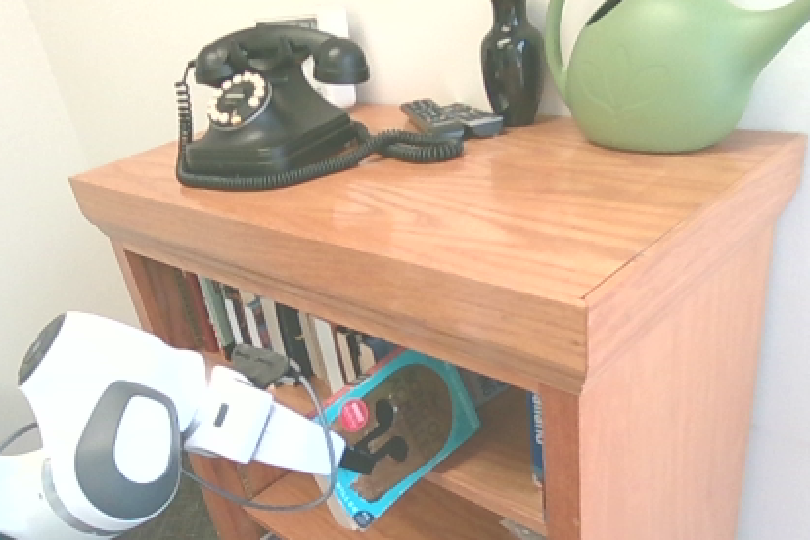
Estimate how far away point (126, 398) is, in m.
0.59
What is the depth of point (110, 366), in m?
0.61
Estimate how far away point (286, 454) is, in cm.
65.4
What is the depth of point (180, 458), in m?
0.61
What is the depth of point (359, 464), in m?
0.80
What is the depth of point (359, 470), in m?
0.80
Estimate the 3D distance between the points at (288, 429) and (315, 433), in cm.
2.5
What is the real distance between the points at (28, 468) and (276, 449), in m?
0.20
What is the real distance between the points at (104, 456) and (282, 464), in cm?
15.0
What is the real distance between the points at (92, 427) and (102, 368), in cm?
5.4
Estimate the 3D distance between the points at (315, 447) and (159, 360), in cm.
14.9
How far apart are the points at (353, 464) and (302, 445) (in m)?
0.14
